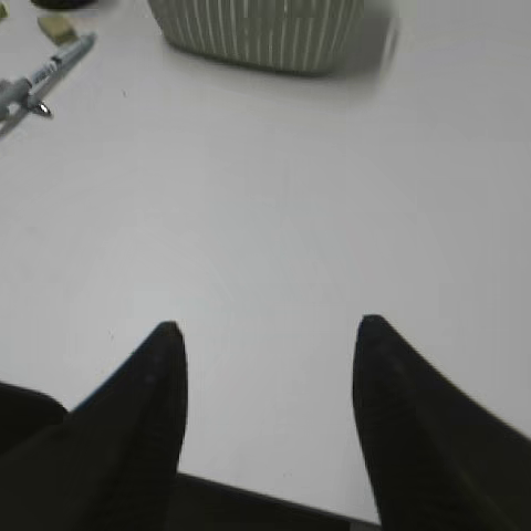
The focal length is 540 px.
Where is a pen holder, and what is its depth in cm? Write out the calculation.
Pixel: (289, 35)
Endpoints: (165, 37), (350, 37)
Size in the image = 350 - 165 = 185 px
True size ~ 17.3 cm
Distance = focal length * true size / size in the image = 540 * 17.3 / 185 = 50.5 cm
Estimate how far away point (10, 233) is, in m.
0.407
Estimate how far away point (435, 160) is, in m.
0.459
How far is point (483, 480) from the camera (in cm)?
6.4
